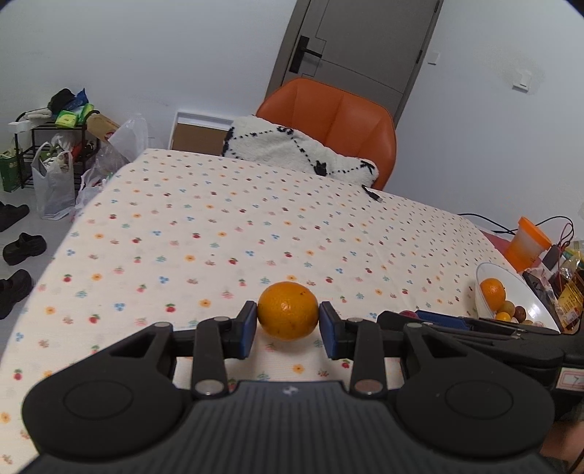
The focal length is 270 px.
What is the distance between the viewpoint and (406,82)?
1438 millimetres

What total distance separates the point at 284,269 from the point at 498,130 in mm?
1254

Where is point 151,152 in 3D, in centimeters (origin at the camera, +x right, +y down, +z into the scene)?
(-21.0, -13.8, 35.7)

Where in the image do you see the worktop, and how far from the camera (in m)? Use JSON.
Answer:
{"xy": [219, 226], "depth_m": 0.264}

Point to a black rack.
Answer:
[19,159]

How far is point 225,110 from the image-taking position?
4.672 feet

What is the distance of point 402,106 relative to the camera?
1534 mm

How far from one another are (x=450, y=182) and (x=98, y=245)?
142.2 cm

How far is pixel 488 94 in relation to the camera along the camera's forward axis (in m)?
0.895

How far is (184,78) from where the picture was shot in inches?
49.26

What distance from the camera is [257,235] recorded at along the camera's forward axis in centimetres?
27.2

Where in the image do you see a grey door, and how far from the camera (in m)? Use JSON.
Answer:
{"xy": [358, 44], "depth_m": 1.260}

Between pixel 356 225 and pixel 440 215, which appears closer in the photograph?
pixel 356 225

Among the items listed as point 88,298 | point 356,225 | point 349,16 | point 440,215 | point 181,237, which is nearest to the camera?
point 88,298

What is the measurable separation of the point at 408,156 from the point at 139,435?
1754mm

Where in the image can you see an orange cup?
(527, 244)

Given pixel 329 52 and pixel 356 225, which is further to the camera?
pixel 329 52

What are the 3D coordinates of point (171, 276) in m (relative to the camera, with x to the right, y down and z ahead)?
(-0.092, 0.026, 0.195)

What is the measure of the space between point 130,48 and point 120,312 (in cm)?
166.4

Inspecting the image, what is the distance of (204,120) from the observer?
1415mm

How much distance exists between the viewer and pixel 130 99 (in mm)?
1238
